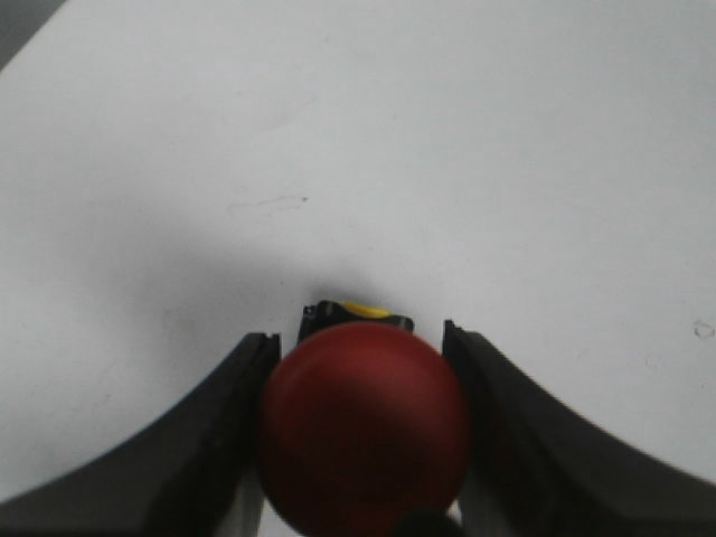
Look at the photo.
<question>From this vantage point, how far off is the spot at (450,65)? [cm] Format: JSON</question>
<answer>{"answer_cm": 19.1}</answer>
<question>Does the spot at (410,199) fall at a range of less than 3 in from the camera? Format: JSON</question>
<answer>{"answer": false}</answer>
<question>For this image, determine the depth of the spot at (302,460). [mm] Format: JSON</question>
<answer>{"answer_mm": 93}</answer>
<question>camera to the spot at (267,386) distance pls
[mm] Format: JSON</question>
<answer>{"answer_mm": 101}</answer>
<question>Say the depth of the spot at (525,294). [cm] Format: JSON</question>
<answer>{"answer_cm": 19.2}</answer>
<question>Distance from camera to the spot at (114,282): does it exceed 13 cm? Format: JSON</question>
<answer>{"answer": true}</answer>
